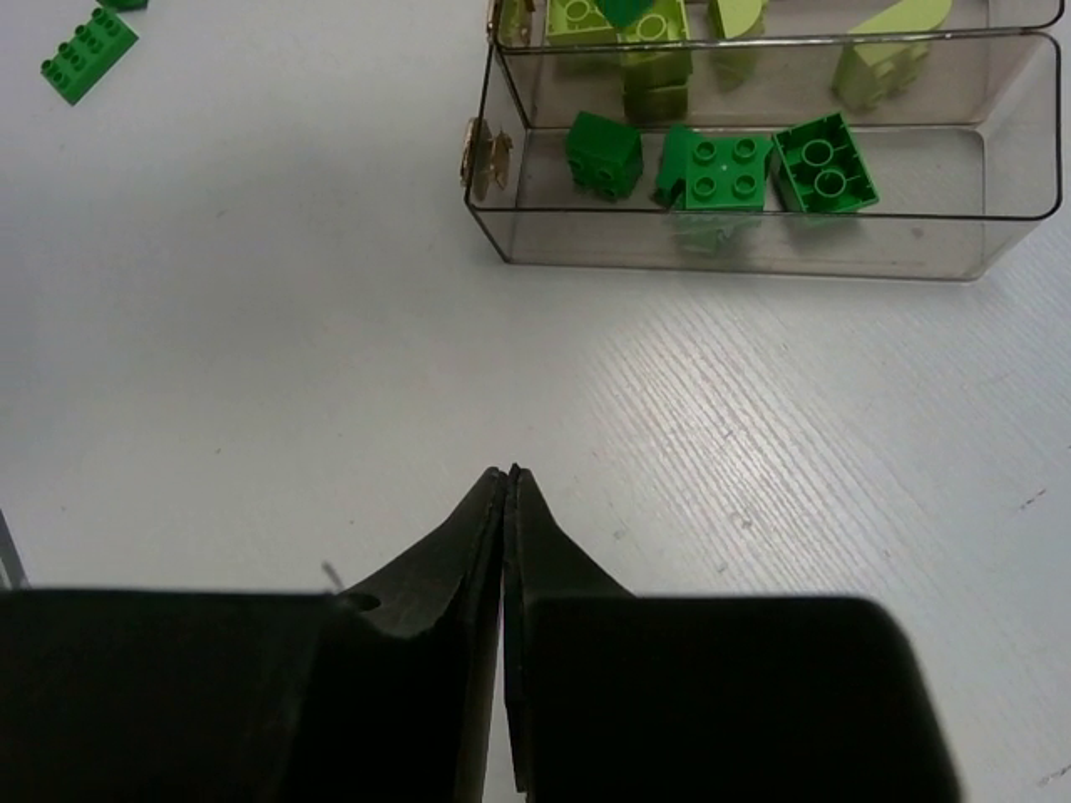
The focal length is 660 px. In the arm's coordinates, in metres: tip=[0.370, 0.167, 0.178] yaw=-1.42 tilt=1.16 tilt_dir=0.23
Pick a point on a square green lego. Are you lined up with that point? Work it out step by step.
Square green lego: pixel (663, 67)
Where the gripper would land, going straight down: (588, 536)
Offset right in the image ~ 0.043 m
Offset up in the image ~ 0.204 m
Image right, in the arm's axes = (cos(yaw), sin(yaw)) = (cos(-1.42), sin(-1.42)) = (0.150, -0.989)
Image up, in the arm's axes = (-sin(yaw), cos(yaw)) = (0.989, 0.150)
Move = offset right * image right + offset up * image up = 0.043 * (0.150, -0.989) + 0.204 * (0.989, 0.150) = (0.208, -0.012) m
Target = tip + move = (0.370, 0.167) + (0.208, -0.012) = (0.578, 0.155) m
Distance to move = sqrt(0.208**2 + (-0.012)**2) = 0.208 m
Lined up (within 0.02 m)? 0.208 >= 0.02, so no
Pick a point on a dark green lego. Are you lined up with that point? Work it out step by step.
Dark green lego: pixel (820, 171)
Where the gripper would land, going straight down: (588, 536)
Offset right in the image ~ 0.111 m
Offset up in the image ~ 0.159 m
Image right, in the arm's axes = (cos(yaw), sin(yaw)) = (cos(-1.42), sin(-1.42)) = (0.150, -0.989)
Image up, in the arm's axes = (-sin(yaw), cos(yaw)) = (0.989, 0.150)
Move = offset right * image right + offset up * image up = 0.111 * (0.150, -0.989) + 0.159 * (0.989, 0.150) = (0.174, -0.086) m
Target = tip + move = (0.370, 0.167) + (0.174, -0.086) = (0.544, 0.081) m
Distance to move = sqrt(0.174**2 + (-0.086)**2) = 0.194 m
Lined up (within 0.02 m)? 0.194 >= 0.02, so no
